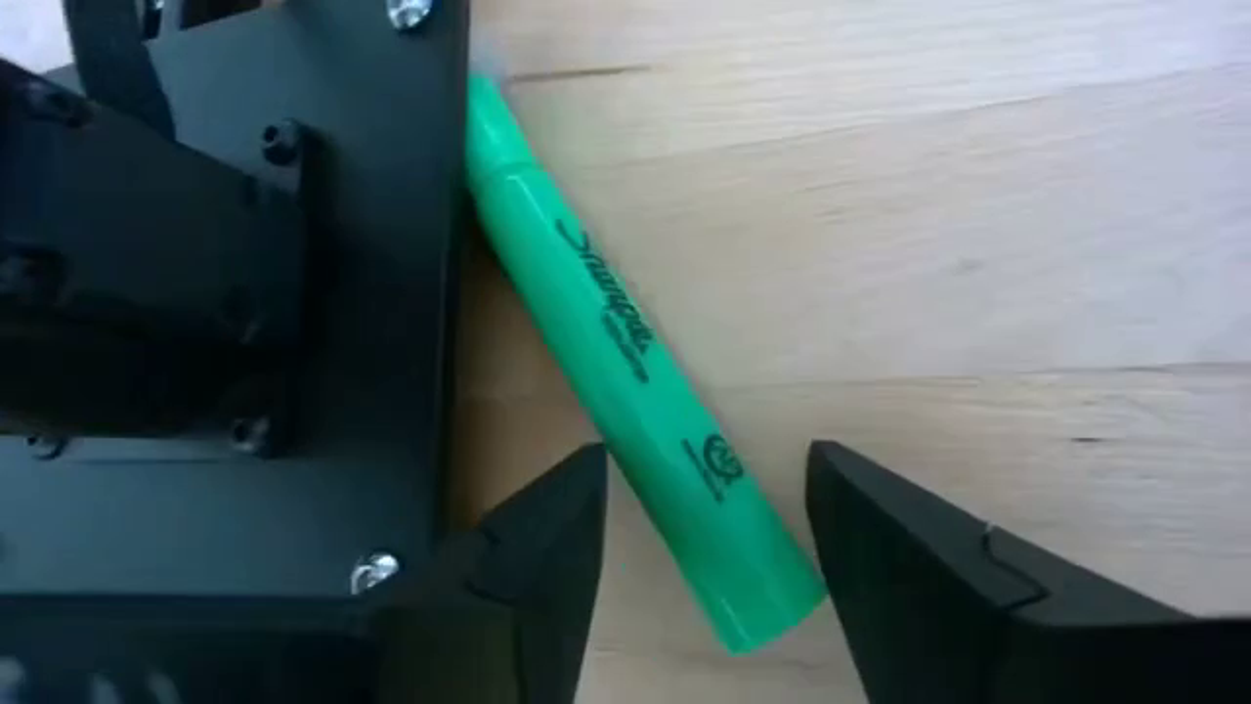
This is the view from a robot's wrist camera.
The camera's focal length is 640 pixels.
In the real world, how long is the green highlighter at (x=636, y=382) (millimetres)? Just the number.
99
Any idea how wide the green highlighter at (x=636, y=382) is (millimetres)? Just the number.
17
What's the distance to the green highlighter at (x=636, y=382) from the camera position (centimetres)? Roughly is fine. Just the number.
11
